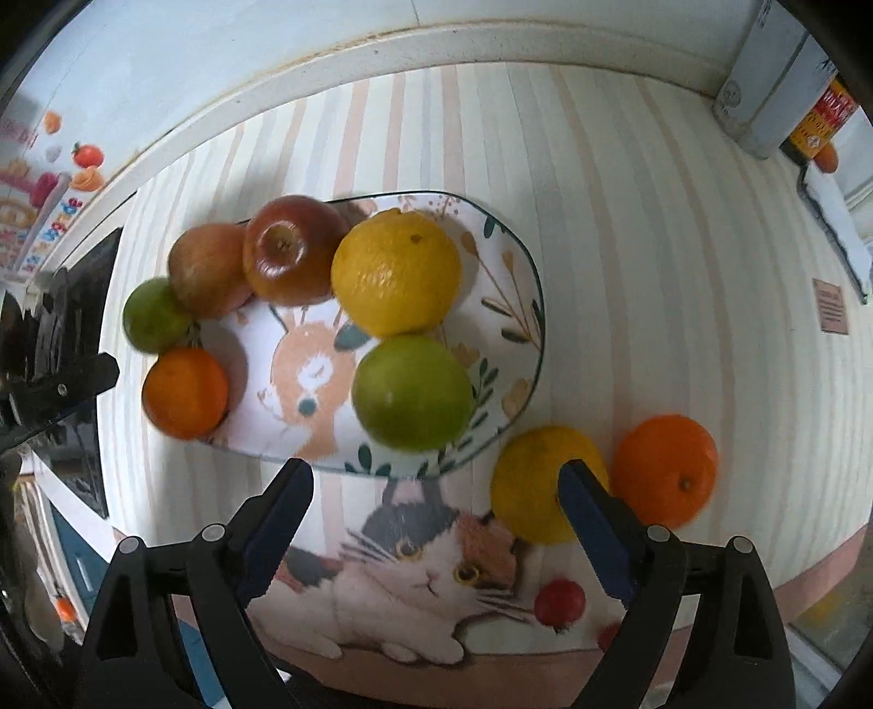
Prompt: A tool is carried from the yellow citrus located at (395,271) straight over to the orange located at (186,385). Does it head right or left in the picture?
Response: left

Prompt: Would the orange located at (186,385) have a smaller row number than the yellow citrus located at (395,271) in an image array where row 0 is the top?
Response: no

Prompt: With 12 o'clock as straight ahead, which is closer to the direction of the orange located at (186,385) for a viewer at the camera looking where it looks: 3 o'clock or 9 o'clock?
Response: 9 o'clock

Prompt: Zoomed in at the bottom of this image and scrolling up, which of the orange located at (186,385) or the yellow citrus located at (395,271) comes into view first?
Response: the orange

